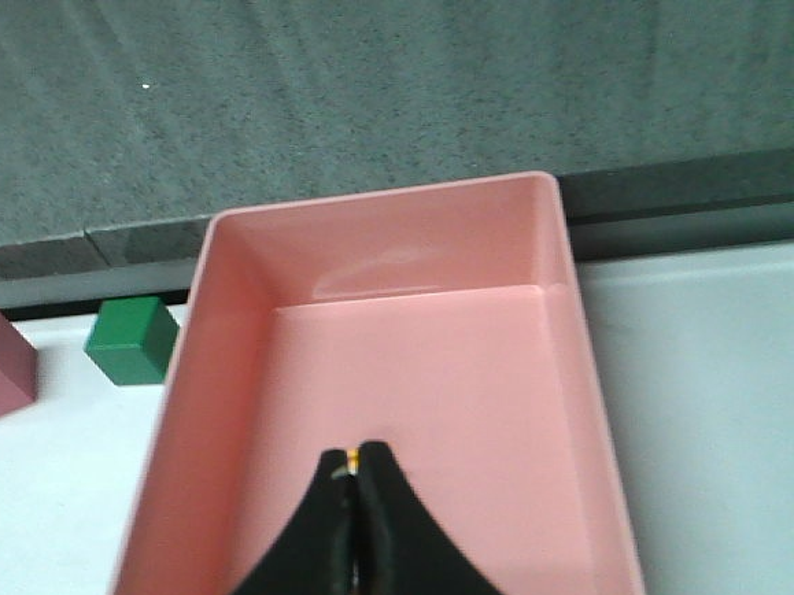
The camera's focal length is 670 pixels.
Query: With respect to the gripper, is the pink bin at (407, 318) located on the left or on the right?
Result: right
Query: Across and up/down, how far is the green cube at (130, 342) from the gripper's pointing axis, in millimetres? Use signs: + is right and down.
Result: [-167, 125]
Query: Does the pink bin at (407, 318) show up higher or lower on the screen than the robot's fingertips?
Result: higher
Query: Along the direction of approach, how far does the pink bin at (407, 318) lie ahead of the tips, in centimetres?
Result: 37.9
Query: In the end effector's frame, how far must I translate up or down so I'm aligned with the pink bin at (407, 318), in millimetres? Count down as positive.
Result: 112
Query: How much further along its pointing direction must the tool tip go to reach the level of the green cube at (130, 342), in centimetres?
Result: 36.9
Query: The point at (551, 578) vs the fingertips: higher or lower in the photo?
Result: lower
